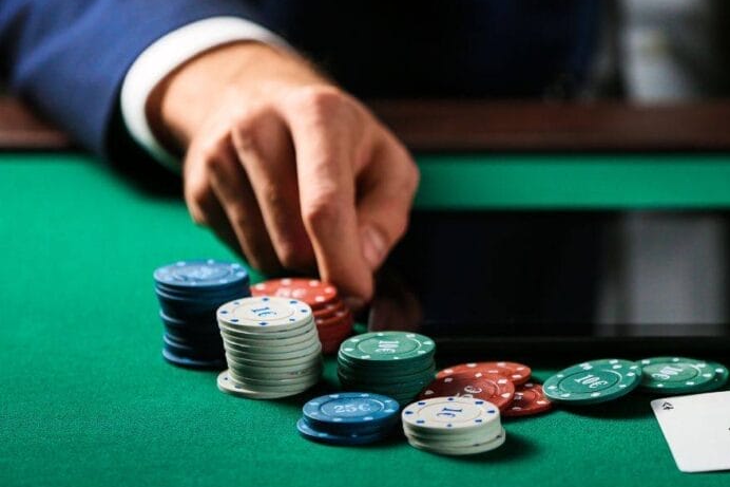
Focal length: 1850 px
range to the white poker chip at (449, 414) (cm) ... 70
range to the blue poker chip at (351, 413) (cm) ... 70
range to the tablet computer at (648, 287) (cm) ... 84
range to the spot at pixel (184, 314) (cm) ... 78
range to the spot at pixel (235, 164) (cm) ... 88
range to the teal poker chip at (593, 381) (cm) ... 74
